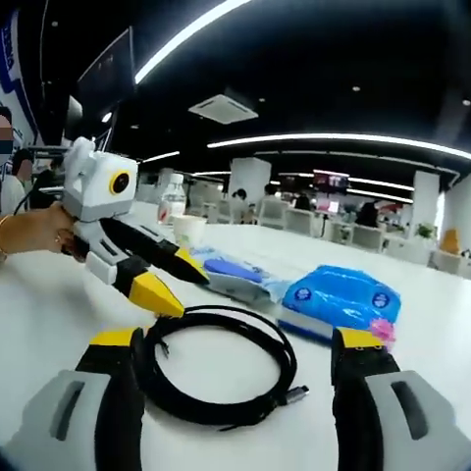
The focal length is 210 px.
Does moving the white cup at pixel (187, 226) leftward, as the camera sees it, eat into the gap between it and the blue tissue pack at pixel (336, 296)? -> No.
Could the gripper sweep through the whole right half of the photo and hit the blue tissue pack at pixel (336, 296)? -> Yes.
